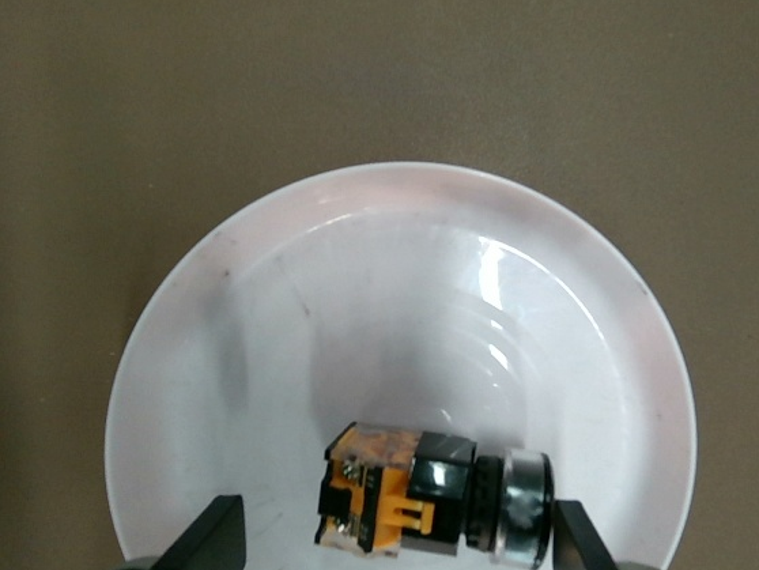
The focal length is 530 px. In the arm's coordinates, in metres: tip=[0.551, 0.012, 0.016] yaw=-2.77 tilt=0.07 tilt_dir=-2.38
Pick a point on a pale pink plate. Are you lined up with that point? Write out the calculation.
Pale pink plate: at (408, 291)
Going straight down, the gripper lands at: (404, 512)
Gap right in the image: about 0.003 m
Gap up in the image: about 0.068 m
Image right, in the arm's axes = (cos(yaw), sin(yaw)) = (cos(-2.77), sin(-2.77)) = (-0.932, -0.363)
Image up, in the arm's axes = (-sin(yaw), cos(yaw)) = (0.363, -0.932)
Move = gap right * image right + gap up * image up = 0.003 * (-0.932, -0.363) + 0.068 * (0.363, -0.932) = (0.022, -0.064) m
Goal = tip + move = (0.551, 0.012) + (0.022, -0.064) = (0.573, -0.052) m
Distance to move = sqrt(0.022^2 + (-0.064)^2) = 0.068 m
Lined up (within 0.02 m)? 0.068 >= 0.02, so no
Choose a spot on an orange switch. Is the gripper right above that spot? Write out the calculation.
Orange switch: at (435, 502)
Going straight down, the gripper lands at: (404, 512)
Gap right in the image: about 0.009 m
Gap up in the image: about 0.012 m
Image right, in the arm's axes = (cos(yaw), sin(yaw)) = (cos(-2.77), sin(-2.77)) = (-0.932, -0.363)
Image up, in the arm's axes = (-sin(yaw), cos(yaw)) = (0.363, -0.932)
Move = gap right * image right + gap up * image up = 0.009 * (-0.932, -0.363) + 0.012 * (0.363, -0.932) = (-0.004, -0.014) m
Goal = tip + move = (0.551, 0.012) + (-0.004, -0.014) = (0.547, -0.002) m
Distance to move = sqrt((-0.004)^2 + (-0.014)^2) = 0.015 m
Lined up (within 0.02 m)? 0.015 < 0.02, so yes
